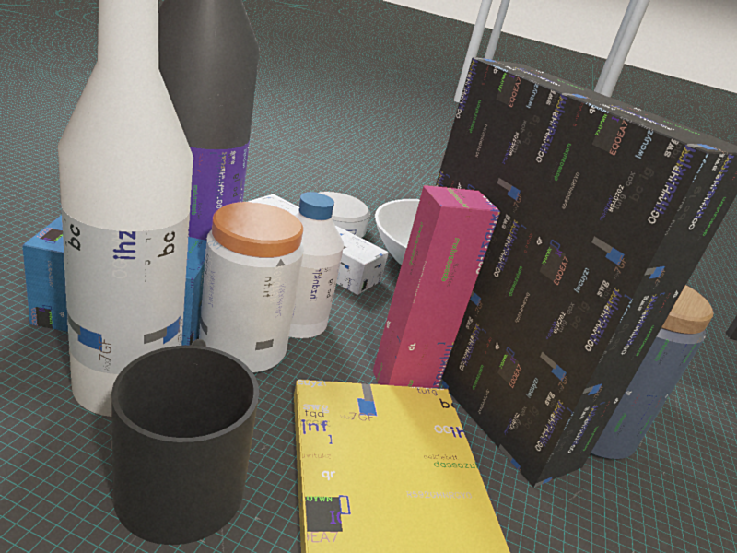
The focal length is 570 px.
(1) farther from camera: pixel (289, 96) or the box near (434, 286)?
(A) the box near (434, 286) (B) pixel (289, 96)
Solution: B
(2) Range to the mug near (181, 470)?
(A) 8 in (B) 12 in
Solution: B
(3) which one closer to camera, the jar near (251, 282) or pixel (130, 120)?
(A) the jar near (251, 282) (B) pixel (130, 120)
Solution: B
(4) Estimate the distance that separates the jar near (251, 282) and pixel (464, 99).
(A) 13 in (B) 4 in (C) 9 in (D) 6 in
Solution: C
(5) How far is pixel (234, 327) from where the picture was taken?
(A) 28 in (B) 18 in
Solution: B
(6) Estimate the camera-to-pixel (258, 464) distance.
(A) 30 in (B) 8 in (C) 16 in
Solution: C
